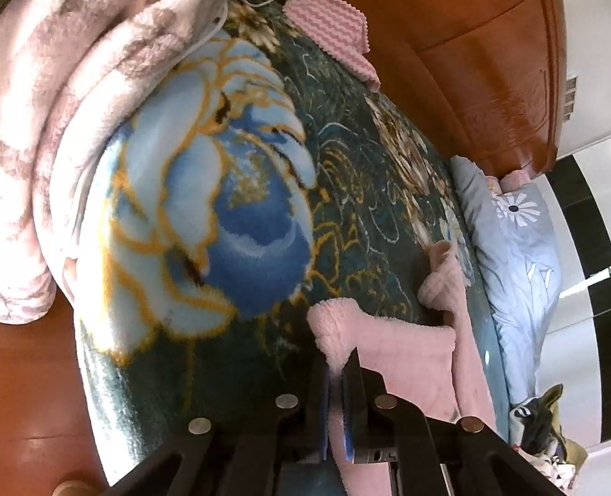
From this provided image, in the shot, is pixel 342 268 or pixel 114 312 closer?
pixel 114 312

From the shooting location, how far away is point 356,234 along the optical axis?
0.196m

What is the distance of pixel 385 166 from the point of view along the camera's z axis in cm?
32.1

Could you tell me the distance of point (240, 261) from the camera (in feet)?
0.374

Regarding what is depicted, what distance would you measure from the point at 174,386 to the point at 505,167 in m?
1.355

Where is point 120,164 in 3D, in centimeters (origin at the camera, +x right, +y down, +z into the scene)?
(-7.6, -3.5, 9.2)

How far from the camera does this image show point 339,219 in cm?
18.5

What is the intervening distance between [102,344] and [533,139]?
4.272 feet

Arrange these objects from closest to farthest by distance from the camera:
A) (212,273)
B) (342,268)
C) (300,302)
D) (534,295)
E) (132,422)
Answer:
(132,422) → (212,273) → (300,302) → (342,268) → (534,295)

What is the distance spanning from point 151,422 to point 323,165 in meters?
0.183

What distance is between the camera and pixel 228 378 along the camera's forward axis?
0.092m

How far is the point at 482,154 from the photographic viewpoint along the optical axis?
33.23 inches

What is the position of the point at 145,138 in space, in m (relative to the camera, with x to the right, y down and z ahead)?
(-0.070, -0.048, 0.101)

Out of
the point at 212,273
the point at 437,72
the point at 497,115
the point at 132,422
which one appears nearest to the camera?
the point at 132,422

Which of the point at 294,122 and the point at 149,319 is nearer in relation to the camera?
the point at 149,319

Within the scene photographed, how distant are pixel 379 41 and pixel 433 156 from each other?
14.07 inches

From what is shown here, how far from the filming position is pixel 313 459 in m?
0.059

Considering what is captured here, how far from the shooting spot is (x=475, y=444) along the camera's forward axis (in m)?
0.047

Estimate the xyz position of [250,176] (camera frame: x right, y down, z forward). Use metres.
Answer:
(-0.027, -0.035, 0.134)

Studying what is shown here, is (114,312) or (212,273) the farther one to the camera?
(212,273)

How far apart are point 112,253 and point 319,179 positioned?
0.448 ft

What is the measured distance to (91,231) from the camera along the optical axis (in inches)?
3.12

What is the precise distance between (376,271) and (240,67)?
17.6 cm
